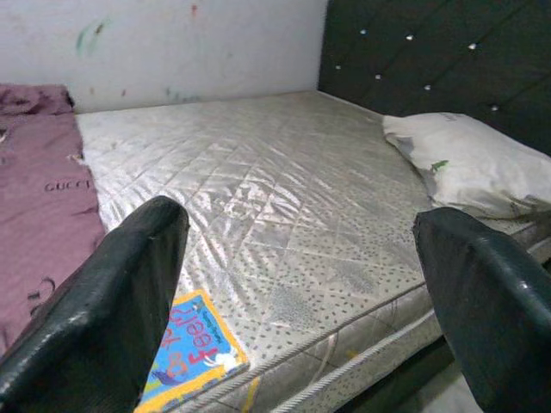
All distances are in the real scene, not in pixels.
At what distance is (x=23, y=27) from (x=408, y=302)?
1.35 metres

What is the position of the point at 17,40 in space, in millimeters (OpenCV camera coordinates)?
(-809, -516, 1105)

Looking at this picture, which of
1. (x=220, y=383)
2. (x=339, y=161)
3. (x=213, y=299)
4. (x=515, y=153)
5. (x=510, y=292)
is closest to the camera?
(x=510, y=292)

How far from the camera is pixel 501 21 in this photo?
1.11 m

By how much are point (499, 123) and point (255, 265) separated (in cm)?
103.5

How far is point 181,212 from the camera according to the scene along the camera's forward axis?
0.10 m

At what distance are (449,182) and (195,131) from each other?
0.81 m

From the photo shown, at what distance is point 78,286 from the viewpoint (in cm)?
6.2

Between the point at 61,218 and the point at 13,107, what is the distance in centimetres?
63.9

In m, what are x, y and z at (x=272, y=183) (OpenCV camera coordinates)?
(-0.006, -0.055, 0.931)

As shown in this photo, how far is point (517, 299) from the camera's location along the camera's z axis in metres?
0.06

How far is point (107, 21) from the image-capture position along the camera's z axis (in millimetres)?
1204

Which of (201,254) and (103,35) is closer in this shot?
(201,254)

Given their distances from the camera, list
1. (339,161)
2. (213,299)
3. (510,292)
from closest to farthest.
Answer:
(510,292) → (213,299) → (339,161)

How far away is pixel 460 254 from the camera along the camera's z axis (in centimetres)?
8.0

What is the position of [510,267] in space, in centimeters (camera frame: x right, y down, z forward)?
(4.5, 1.2, 6.7)

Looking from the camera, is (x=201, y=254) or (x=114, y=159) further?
(x=114, y=159)

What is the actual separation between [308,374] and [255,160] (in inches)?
25.86

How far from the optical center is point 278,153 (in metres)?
1.10

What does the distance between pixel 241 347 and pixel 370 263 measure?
1.027ft

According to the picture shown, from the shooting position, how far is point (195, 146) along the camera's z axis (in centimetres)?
109.5

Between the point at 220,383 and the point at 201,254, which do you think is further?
the point at 201,254

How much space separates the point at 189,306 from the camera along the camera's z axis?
55.9cm
